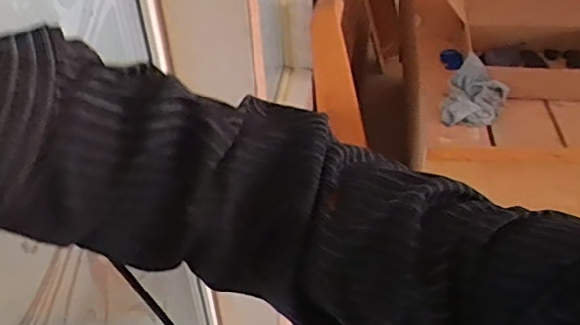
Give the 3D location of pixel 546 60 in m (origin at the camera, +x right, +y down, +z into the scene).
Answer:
(0.643, -0.256, 1.474)

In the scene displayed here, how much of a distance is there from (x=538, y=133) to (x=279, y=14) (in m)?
0.63

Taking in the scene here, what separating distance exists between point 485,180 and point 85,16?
1009 millimetres

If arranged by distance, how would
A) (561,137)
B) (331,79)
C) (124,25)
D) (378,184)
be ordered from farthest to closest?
(331,79) > (561,137) > (124,25) > (378,184)

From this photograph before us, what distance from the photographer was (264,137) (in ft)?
1.02

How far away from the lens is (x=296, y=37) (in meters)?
1.39

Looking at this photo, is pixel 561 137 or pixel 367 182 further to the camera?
pixel 561 137

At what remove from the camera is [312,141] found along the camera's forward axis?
1.039 ft

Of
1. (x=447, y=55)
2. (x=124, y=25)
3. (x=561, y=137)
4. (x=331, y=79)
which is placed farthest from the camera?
(x=447, y=55)

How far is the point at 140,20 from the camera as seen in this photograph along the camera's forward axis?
65.8 centimetres

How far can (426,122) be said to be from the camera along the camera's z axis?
130.3cm

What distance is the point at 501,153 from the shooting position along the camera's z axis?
4.103ft

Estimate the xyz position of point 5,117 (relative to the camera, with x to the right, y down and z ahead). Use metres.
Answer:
(-0.111, -0.018, 0.231)

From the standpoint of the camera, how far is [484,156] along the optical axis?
1260mm

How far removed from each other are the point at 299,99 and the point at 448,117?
36.2 centimetres

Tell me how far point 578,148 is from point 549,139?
0.06 meters

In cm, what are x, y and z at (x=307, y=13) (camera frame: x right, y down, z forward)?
(4.0, -34.8, 137.3)

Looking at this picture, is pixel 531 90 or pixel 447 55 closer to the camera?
pixel 531 90

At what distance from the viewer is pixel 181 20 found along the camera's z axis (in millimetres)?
675

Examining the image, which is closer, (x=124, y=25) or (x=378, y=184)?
(x=378, y=184)

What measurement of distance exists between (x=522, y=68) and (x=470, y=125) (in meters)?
0.18

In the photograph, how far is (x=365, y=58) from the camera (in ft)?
9.11

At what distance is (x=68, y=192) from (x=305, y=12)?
1.18 meters
